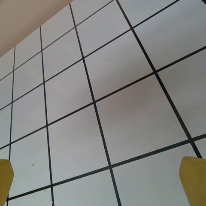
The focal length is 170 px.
### Next, the distance between the table located at (126, 107) and the spot at pixel (162, 166). (Unit: inches) Answer in JSON.
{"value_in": 3.4}

### depth of the table located at (126, 107)
(Unit: inches) Answer in JSON.
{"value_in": 9.4}

### What's the depth to the spot at pixel (205, 80)? (Unit: inches) Answer in JSON.
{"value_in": 8.1}

